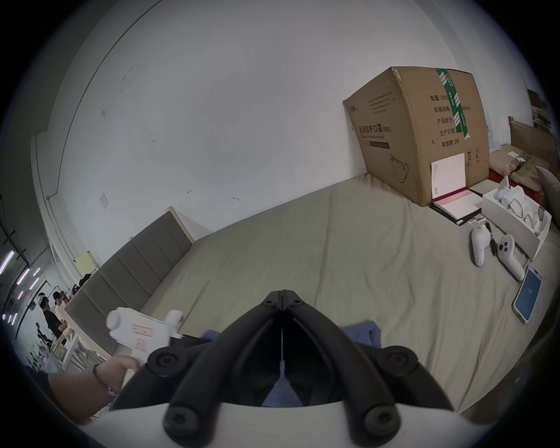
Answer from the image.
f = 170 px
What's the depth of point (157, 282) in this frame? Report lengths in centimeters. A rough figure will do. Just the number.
86
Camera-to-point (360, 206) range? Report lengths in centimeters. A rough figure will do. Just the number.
65
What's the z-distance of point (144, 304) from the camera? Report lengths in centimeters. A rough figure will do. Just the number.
71
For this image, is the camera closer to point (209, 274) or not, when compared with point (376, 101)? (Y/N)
N
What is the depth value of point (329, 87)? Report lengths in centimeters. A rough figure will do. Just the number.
76
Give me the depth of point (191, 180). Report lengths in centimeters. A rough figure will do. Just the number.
112
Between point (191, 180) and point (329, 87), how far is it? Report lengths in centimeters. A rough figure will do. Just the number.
115
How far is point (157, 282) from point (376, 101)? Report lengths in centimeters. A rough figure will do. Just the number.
155
